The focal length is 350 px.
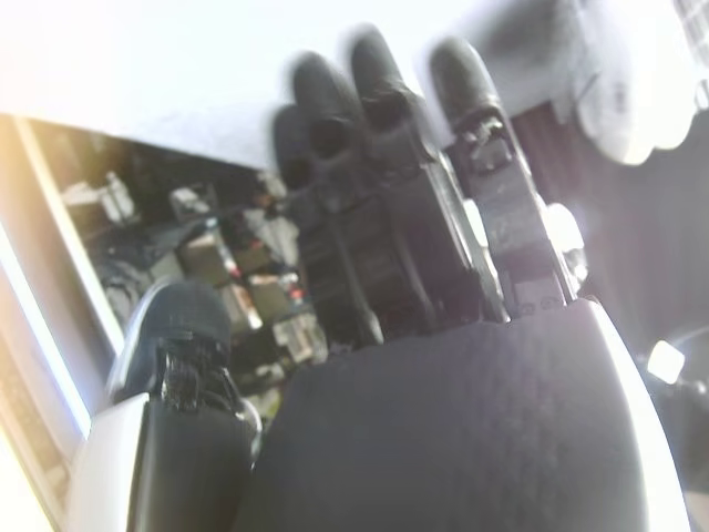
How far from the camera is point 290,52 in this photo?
0.25 m
